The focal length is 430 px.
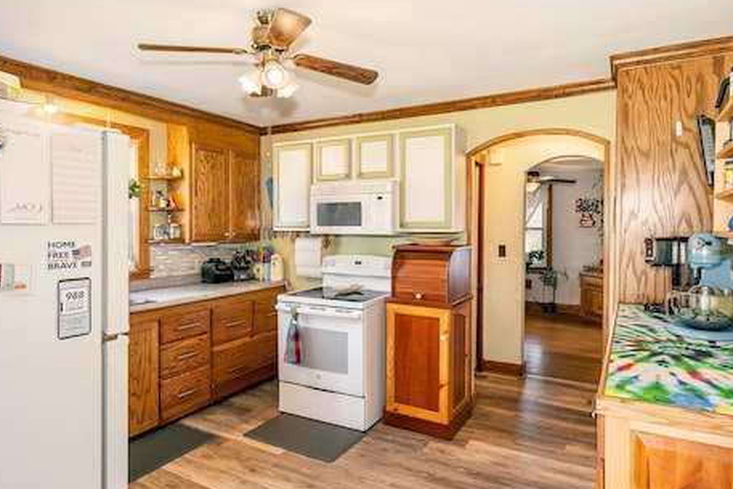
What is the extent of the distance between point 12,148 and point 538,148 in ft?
13.3

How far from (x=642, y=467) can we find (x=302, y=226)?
126 inches

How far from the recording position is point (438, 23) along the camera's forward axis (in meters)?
2.11

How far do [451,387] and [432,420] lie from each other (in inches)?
10.5

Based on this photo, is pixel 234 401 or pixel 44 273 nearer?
pixel 44 273

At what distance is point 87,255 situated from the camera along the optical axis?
130 cm

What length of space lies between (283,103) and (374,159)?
3.00 feet

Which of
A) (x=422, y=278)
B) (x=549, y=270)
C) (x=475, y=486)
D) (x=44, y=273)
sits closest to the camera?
(x=44, y=273)

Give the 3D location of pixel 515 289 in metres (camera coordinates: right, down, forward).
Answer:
(1.49, 0.43, 4.22)

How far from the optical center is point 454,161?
10.7 feet

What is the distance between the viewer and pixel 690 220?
2378mm

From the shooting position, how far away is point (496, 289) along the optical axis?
4298mm

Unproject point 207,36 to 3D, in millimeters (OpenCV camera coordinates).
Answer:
(-840, -1119, 2284)

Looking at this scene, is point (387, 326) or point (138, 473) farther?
point (387, 326)

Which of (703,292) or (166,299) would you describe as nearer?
(703,292)

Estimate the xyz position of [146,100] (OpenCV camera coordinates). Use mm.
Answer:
(-1726, -1151, 3435)

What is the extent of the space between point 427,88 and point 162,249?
2588mm

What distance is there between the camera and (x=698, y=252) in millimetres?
1899

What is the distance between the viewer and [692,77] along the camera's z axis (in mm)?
2340

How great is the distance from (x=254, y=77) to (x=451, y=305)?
1908 millimetres

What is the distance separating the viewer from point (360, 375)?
3.08 m

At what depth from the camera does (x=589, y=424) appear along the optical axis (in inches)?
124

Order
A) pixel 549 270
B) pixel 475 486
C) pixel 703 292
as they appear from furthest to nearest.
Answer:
pixel 549 270
pixel 475 486
pixel 703 292
